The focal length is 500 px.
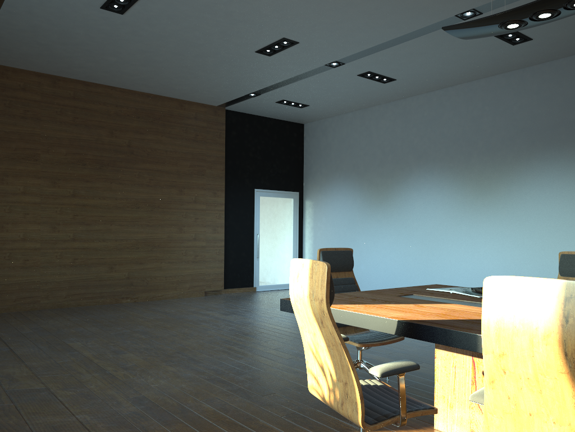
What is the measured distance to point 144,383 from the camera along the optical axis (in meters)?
4.07

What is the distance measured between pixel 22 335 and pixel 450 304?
503cm

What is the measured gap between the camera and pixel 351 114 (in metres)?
10.1

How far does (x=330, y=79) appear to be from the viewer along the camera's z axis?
7994 millimetres

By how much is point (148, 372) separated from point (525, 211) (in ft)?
19.0

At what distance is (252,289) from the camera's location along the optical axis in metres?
10.4

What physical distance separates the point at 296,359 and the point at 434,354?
147 cm

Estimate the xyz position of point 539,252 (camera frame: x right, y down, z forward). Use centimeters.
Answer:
(364, 19, 717)

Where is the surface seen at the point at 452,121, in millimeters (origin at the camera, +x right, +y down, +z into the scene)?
(2746, -1950, 8287)

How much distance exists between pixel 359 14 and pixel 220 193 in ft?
16.5

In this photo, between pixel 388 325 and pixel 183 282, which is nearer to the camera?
pixel 388 325

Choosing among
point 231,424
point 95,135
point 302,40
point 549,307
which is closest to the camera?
point 549,307

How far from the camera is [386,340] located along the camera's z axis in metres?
3.90

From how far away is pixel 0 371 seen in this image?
4.39 metres

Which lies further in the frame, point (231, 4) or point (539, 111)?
point (539, 111)

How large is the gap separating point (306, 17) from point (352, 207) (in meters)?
4.89

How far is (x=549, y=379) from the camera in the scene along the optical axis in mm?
1469

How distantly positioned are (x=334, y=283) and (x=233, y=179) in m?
6.30

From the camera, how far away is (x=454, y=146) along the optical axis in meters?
8.26

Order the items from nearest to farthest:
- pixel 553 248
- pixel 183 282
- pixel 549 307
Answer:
pixel 549 307
pixel 553 248
pixel 183 282

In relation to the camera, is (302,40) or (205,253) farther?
(205,253)

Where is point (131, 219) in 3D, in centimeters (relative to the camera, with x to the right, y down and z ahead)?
(-274, -35, 873)

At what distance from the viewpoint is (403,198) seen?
9.09 metres
